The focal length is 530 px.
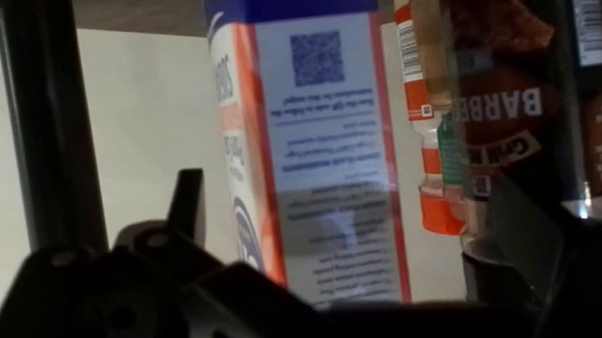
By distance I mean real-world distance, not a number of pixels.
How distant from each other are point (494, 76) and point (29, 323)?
0.149 meters

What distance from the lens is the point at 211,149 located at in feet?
2.088

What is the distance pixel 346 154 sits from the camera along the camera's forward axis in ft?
0.504

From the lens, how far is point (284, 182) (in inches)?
5.91

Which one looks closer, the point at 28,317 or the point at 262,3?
the point at 28,317

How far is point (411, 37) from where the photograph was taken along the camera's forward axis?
272 mm

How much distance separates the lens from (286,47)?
5.70 inches

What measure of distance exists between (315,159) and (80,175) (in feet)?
0.329

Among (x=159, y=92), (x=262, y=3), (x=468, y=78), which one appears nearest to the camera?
(x=262, y=3)

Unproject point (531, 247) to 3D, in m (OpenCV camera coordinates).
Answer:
(0.059, 0.020, 0.145)

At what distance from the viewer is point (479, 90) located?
0.586 feet

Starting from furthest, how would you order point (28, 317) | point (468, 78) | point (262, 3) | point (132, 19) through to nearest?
1. point (132, 19)
2. point (468, 78)
3. point (262, 3)
4. point (28, 317)

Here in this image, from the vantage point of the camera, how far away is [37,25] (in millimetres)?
186

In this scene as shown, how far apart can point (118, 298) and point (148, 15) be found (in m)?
0.172

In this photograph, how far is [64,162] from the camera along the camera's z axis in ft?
0.634

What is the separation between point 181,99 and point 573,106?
53.4 centimetres

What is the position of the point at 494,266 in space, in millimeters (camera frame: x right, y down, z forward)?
(66, 33, 192)

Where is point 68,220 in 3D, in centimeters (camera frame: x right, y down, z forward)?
(-8.8, 2.0, 19.5)

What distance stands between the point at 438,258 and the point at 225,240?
0.820ft

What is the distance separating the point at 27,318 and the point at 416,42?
0.216 metres

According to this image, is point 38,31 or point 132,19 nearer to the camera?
point 38,31

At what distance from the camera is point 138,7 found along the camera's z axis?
227 mm

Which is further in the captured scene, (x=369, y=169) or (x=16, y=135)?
(x=16, y=135)
